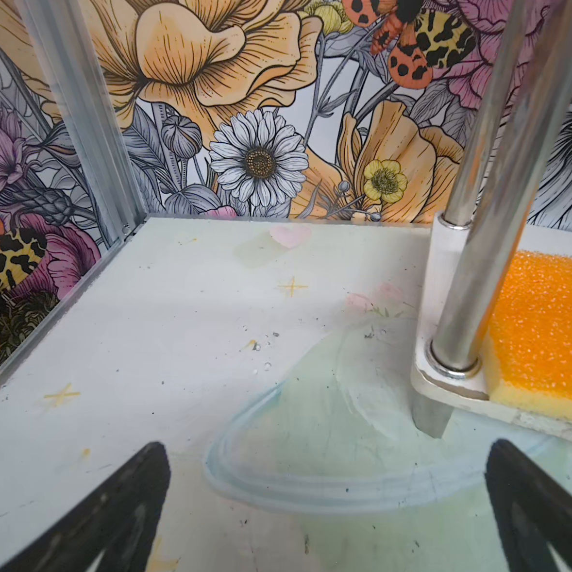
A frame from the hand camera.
Operator: depth from camera for the yellow foam sponge located at (559, 365)
Robot: Looks like 0.162m.
Operator: If the gripper were to line up with the yellow foam sponge located at (559, 365), would it shift left or right?
Robot: Right, no doubt.
